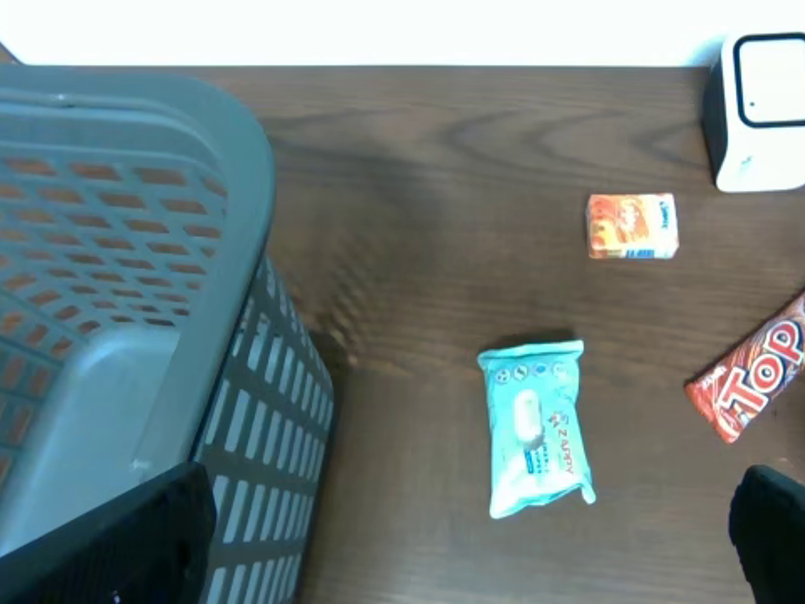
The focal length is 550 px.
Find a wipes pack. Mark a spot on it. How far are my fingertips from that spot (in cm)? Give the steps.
Where the fingertips would meet: at (462, 497), depth: about 9.5 cm
Wipes pack: at (540, 470), depth: about 39.2 cm
Ahead = object depth - fingertip depth = 39.2 - 9.5 = 29.7 cm
Right of the fingertips: about 5.3 cm
Down from the fingertips: about 8.6 cm
Distance = sqrt(ahead^2 + right^2 + down^2) = sqrt(29.7^2 + 5.3^2 + 8.6^2) = 31.4 cm
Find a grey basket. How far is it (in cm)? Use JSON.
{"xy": [123, 359], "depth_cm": 46.0}
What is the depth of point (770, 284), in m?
0.475
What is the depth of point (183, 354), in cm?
17.5
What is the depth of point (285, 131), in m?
0.577
